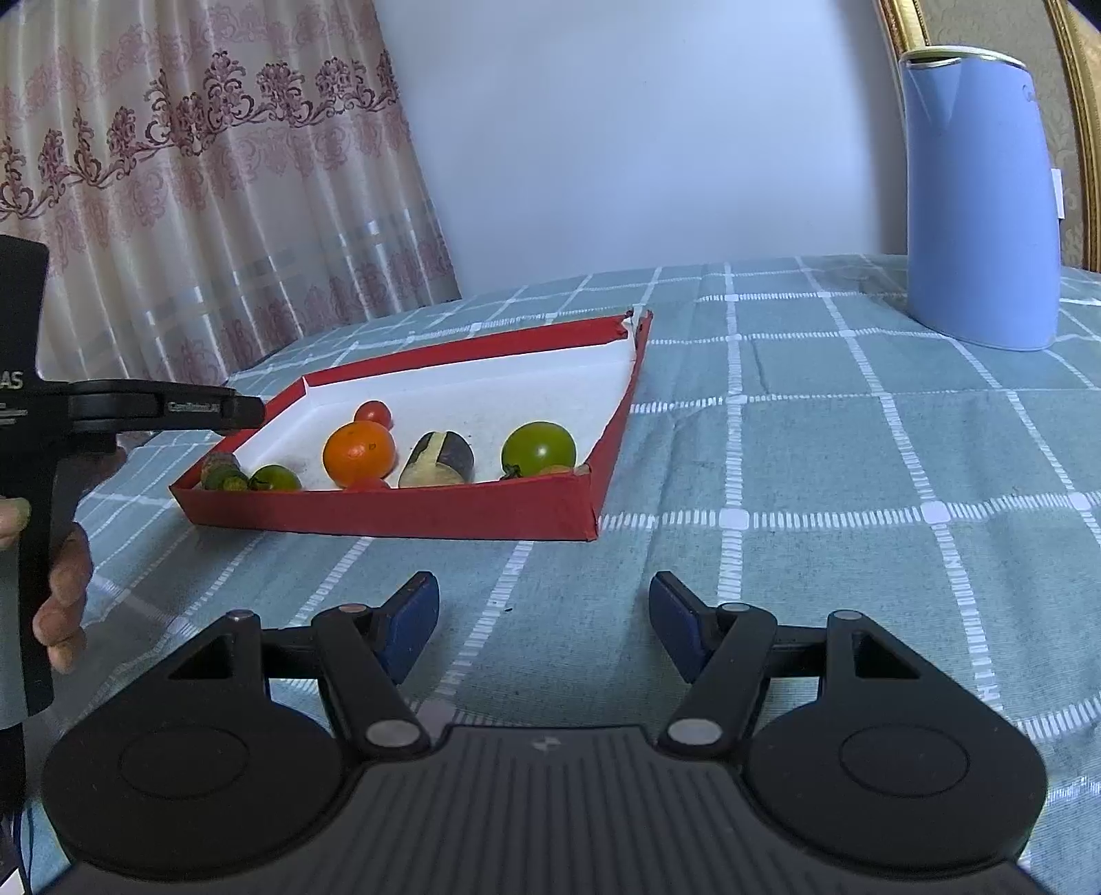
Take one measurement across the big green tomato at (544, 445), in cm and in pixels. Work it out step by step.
Actual size ≈ 3.4 cm
Edges: (501, 455), (573, 440)
Apparent size = √((573 − 501)² + (455 − 440)²) = 74 px
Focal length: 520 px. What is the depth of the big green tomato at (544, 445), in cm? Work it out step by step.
Depth = focal length × actual size ÷ apparent size = 520 × 3.4 ÷ 74 = 23.9 cm
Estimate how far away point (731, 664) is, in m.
0.072
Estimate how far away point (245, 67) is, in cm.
77.5
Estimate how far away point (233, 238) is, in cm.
95.2
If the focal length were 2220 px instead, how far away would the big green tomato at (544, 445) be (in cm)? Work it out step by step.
Depth = focal length × actual size ÷ apparent size = 2220 × 3.4 ÷ 74 = 102.0 cm
